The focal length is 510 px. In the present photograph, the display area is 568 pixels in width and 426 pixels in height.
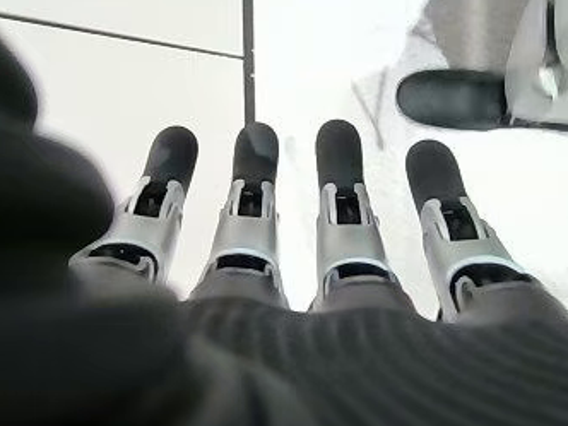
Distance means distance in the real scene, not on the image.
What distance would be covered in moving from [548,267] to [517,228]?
4.5 cm

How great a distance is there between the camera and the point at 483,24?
477mm

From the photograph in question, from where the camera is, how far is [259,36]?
1.749ft

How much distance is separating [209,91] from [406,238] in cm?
25.7

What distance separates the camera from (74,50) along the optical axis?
0.254m

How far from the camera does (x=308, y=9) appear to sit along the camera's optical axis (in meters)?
0.514

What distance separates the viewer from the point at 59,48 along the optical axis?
0.243 metres

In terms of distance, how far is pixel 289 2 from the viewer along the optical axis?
0.517 m

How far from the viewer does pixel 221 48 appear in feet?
1.387

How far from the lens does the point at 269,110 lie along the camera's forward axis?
1.790ft

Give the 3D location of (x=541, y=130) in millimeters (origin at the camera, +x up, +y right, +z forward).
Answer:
(78, 239, 484)

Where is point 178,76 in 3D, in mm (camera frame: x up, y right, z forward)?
(101, -78, 359)

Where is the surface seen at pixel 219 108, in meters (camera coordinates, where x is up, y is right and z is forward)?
(0.090, -0.056, 0.428)

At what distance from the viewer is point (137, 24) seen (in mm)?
309
